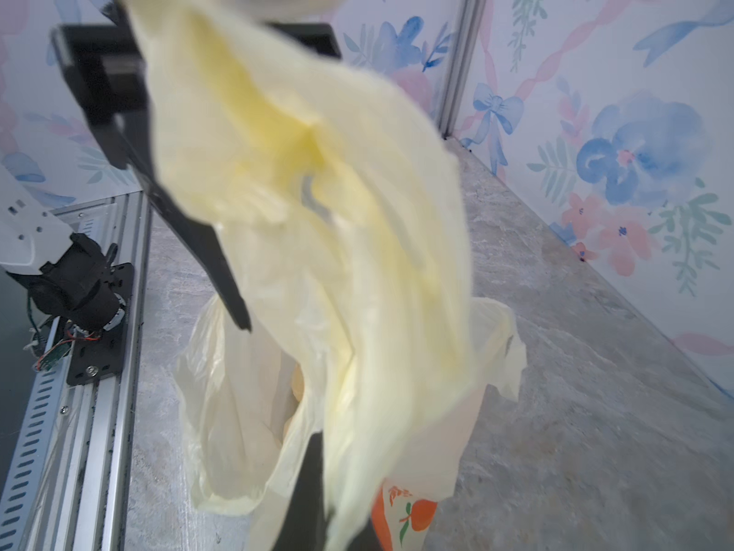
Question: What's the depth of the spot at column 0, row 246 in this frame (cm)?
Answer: ~29.2 centimetres

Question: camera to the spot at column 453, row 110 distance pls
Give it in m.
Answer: ~0.765 metres

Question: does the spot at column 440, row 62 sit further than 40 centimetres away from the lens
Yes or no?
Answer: yes

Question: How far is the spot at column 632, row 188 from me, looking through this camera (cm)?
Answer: ~49.1 centimetres

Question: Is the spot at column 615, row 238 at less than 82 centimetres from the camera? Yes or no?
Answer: yes

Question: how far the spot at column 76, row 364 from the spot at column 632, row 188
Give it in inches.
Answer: ~32.6 inches

